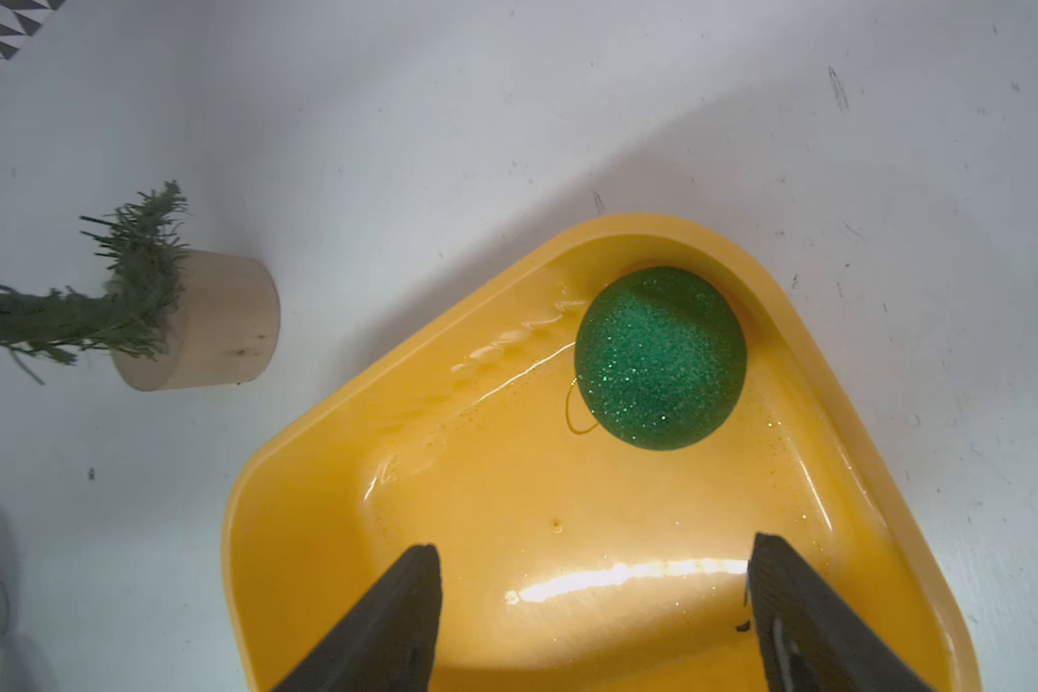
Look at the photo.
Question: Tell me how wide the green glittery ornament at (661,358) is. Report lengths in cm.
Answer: 5.4

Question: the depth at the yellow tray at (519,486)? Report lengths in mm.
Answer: 202

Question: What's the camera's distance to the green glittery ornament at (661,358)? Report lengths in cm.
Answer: 13.4

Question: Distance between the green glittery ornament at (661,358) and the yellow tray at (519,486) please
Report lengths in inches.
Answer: 4.1

